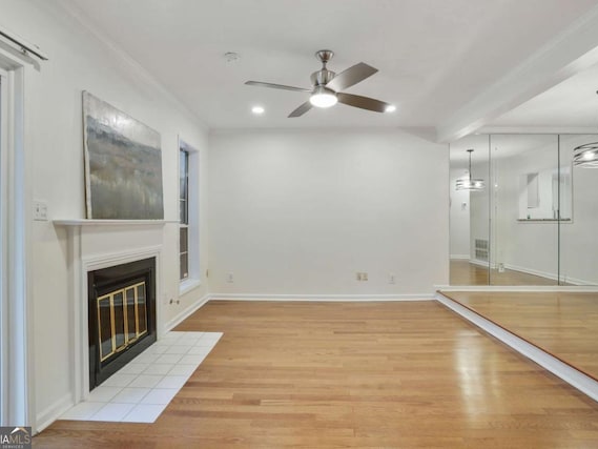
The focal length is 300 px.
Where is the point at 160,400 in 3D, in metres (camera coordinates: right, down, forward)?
(-0.99, 1.25, 2.16)

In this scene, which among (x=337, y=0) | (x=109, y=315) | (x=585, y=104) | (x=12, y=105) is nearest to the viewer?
(x=12, y=105)

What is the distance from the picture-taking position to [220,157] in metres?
4.91

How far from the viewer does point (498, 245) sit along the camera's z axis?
17.7ft

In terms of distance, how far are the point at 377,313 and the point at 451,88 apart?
291 centimetres

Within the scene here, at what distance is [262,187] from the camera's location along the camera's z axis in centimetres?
488

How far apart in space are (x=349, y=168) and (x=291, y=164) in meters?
0.93

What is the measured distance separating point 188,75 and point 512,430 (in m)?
3.87

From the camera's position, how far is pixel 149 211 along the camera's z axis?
9.96 feet

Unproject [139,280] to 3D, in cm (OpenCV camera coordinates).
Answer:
(-151, 53, 287)

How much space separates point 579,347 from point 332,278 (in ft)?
9.63

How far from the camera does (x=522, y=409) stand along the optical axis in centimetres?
206

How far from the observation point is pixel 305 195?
192 inches

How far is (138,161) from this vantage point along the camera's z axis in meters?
2.82

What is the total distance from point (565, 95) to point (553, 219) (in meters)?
2.49

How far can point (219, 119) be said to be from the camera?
4.41 metres

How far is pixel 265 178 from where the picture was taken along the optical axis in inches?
192

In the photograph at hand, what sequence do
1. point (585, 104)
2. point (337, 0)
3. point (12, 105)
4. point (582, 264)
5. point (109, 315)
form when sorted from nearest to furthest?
point (12, 105) < point (337, 0) < point (109, 315) < point (585, 104) < point (582, 264)

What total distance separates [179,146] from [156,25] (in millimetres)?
1659

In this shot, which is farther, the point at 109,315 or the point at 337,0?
the point at 109,315

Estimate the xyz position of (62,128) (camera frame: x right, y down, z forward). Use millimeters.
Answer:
(-1576, -638, 2027)

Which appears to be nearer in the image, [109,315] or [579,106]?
[109,315]

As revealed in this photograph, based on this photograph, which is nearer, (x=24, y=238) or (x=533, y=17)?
(x=24, y=238)
